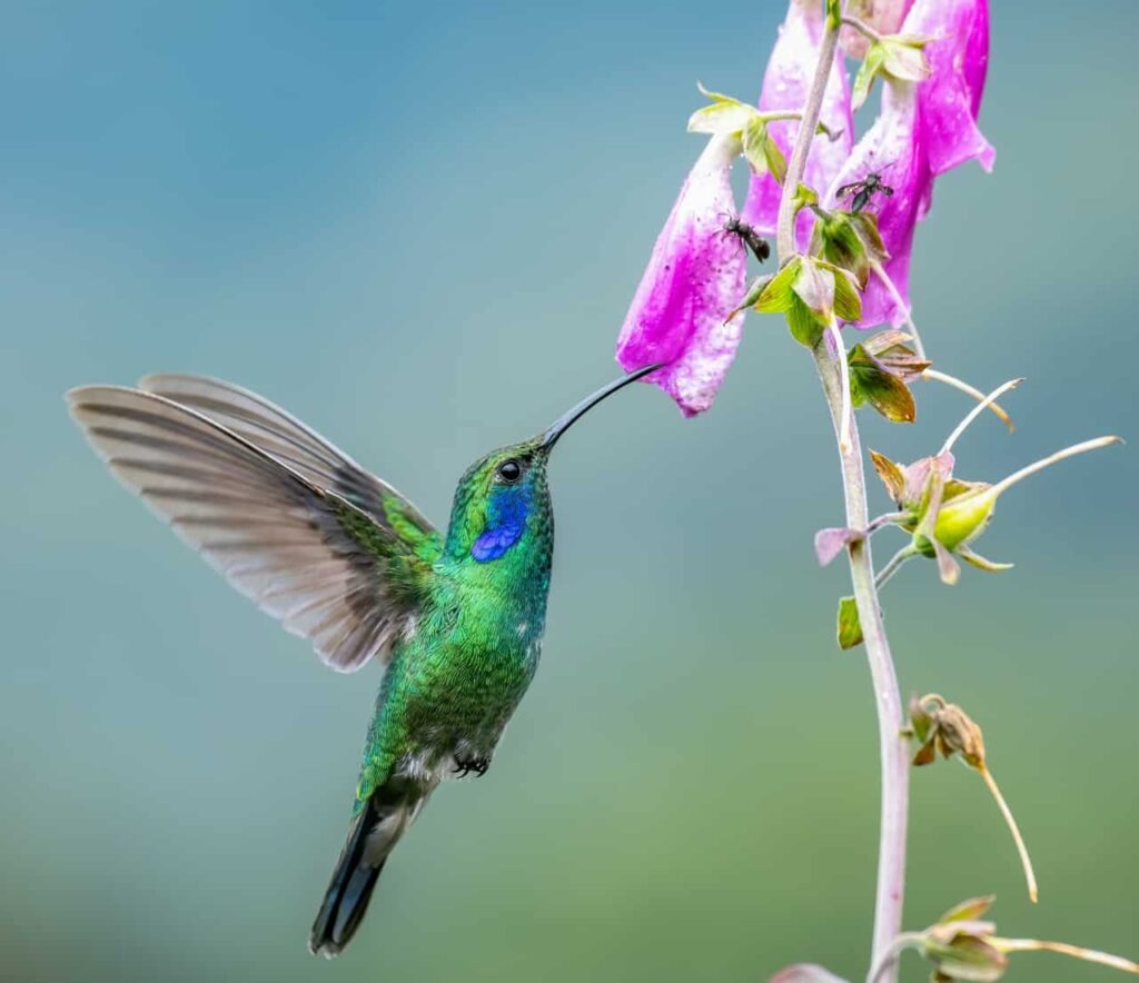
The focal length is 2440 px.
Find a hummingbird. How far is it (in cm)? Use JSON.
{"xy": [358, 578], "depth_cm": 41.4}
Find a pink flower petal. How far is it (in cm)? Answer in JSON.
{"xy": [691, 289], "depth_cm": 34.0}
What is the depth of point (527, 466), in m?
0.39
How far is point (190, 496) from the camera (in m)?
0.40
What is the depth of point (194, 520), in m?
0.40
